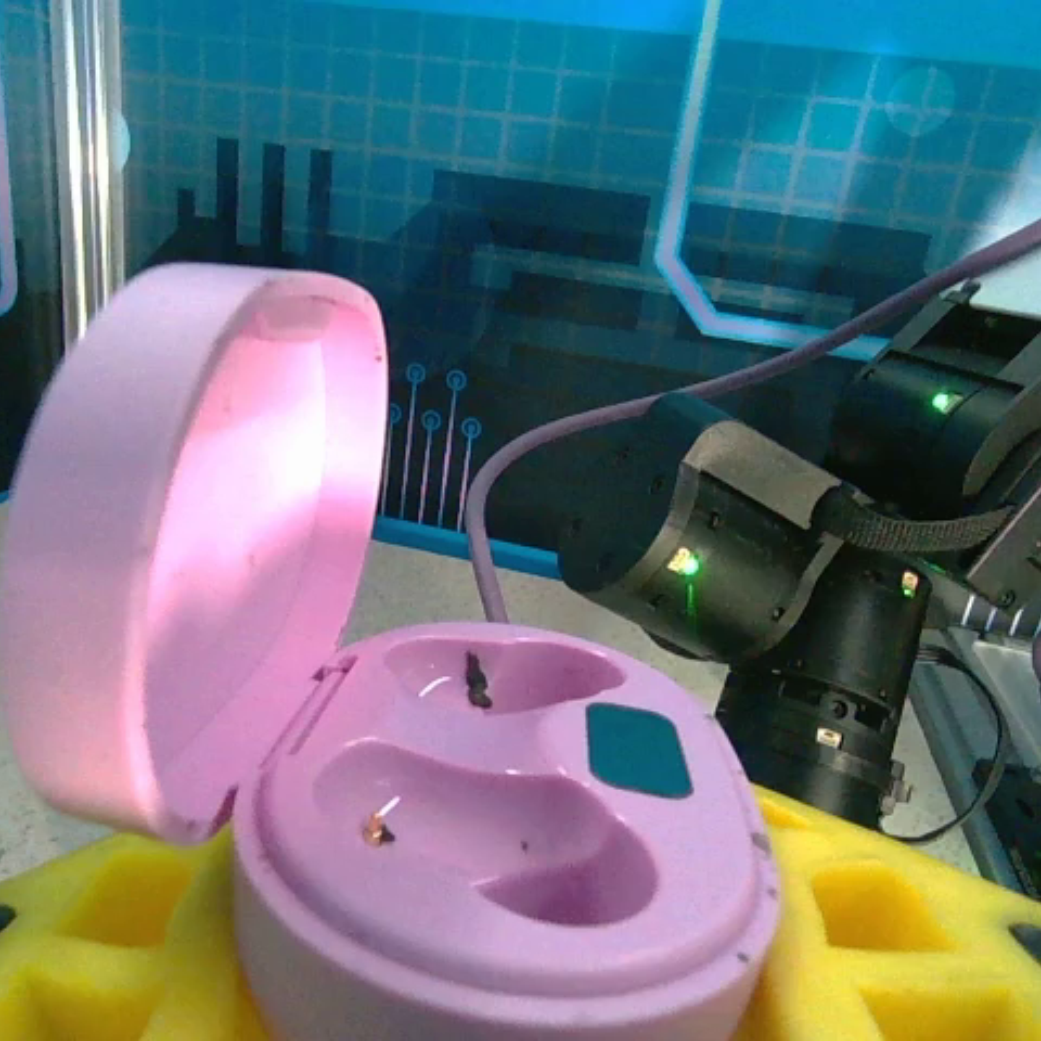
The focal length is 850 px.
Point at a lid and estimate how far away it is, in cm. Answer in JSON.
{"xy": [202, 465], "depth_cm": 6.6}
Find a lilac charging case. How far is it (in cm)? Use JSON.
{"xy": [534, 866], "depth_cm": 5.6}
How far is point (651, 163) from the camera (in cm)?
63.3
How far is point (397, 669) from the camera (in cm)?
8.6
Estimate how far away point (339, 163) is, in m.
0.690
